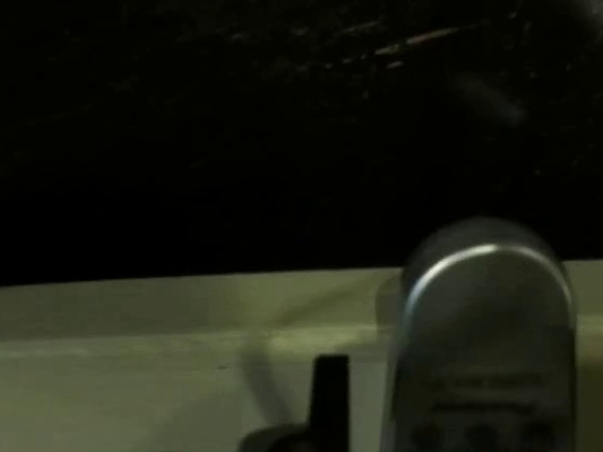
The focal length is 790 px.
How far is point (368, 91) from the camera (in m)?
0.248
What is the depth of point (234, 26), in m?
0.239
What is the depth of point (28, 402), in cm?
19.6
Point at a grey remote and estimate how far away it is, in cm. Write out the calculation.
Pixel: (480, 404)
Opposite edges: (390, 388), (574, 402)
Size in the image = √((574 − 390)² + (402 − 388)²) = 185 px
Physical size ≈ 4.1 cm
Depth = focal length × physical size / size in the image = 790 × 4.1 / 185 = 17.5 cm
